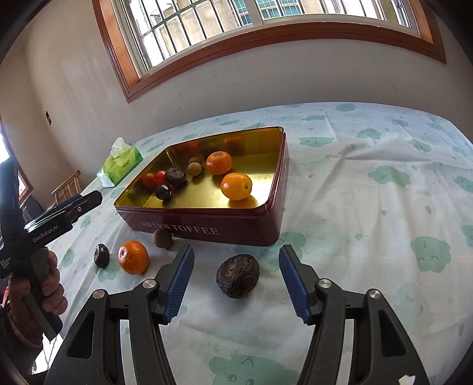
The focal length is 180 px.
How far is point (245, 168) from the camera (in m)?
0.285
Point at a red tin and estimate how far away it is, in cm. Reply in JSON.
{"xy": [207, 229], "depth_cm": 18.1}
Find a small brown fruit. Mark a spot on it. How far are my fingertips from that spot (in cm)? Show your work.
Where the fingertips would meet: at (237, 251), depth ≈ 12.9 cm
Small brown fruit: at (162, 237), depth ≈ 19.8 cm
Forward = object depth − fingertip depth = 19.8 − 12.9 = 6.9 cm
Right of the fingertips ≈ -8.7 cm
Down from the fingertips ≈ 0.6 cm
Distance = √(forward² + right² + down²) = √(6.9² + (-8.7)² + 0.6²) = 11.1 cm
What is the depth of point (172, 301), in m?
0.071
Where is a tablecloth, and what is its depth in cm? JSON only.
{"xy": [369, 213], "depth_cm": 15.6}
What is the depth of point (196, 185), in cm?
29.3
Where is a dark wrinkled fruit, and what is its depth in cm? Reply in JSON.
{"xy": [238, 276], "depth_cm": 12.8}
